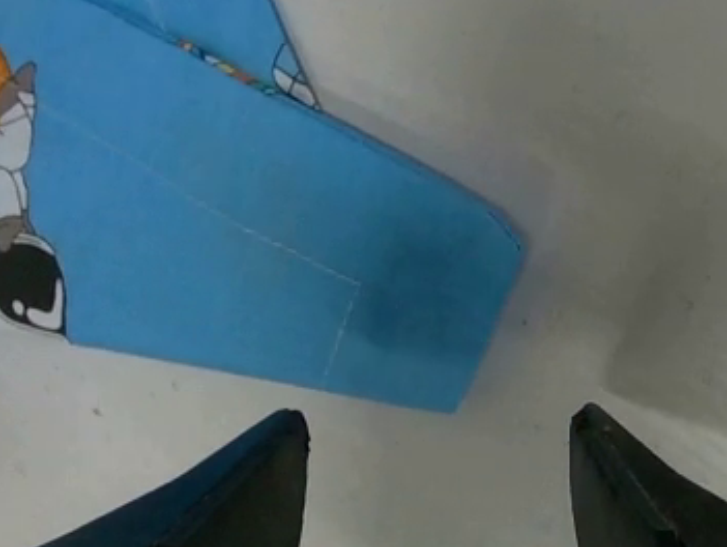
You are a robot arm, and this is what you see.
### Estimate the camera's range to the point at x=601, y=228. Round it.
approx. 14 cm

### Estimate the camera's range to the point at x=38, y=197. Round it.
approx. 23 cm

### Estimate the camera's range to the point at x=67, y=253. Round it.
approx. 23 cm

